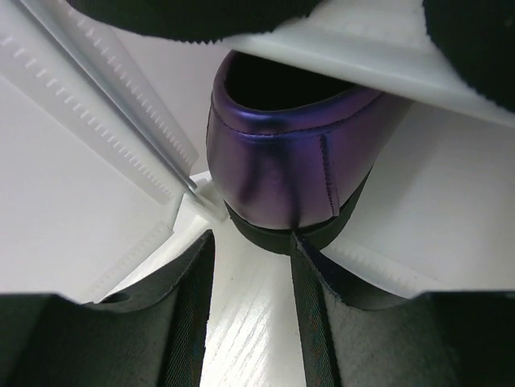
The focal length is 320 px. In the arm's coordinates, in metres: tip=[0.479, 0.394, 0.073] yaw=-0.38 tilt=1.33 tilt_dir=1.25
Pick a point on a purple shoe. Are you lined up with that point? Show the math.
Purple shoe: at (298, 136)
Going straight down, the gripper lands at: (252, 239)
Gap right in the picture ≈ 0.029 m
Gap up in the picture ≈ 0.013 m
Picture right, in the arm's axes = (cos(yaw), sin(yaw)) = (cos(-0.38), sin(-0.38)) = (0.929, -0.371)
Picture up, in the arm's axes = (-sin(yaw), cos(yaw)) = (0.371, 0.929)
Move = gap right × picture right + gap up × picture up = 0.029 × (0.929, -0.371) + 0.013 × (0.371, 0.929) = (0.032, 0.001) m
Goal = tip + move = (0.479, 0.394) + (0.032, 0.001) = (0.511, 0.395) m
Length of the move = √(0.032² + 0.001²) = 0.032 m
Lined up (within 0.02 m)? 0.032 ≥ 0.02, so no
